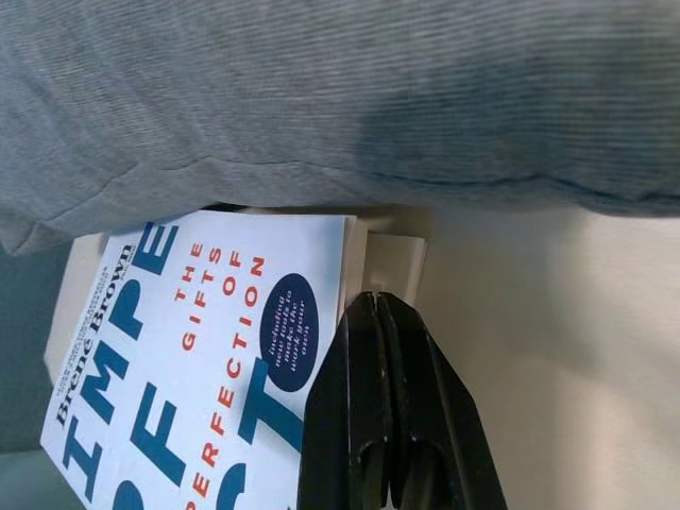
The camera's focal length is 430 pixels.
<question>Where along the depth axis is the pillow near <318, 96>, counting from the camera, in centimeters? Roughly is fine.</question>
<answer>Around 7 centimeters</answer>
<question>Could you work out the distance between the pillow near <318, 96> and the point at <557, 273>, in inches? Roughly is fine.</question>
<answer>Around 3 inches</answer>
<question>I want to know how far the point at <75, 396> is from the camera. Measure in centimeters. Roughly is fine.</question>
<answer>Around 20 centimeters</answer>
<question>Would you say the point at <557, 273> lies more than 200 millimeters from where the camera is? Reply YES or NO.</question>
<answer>NO</answer>
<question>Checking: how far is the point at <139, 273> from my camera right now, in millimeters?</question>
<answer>Around 192 millimeters</answer>
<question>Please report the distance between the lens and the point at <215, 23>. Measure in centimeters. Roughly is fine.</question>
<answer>Around 7 centimeters</answer>
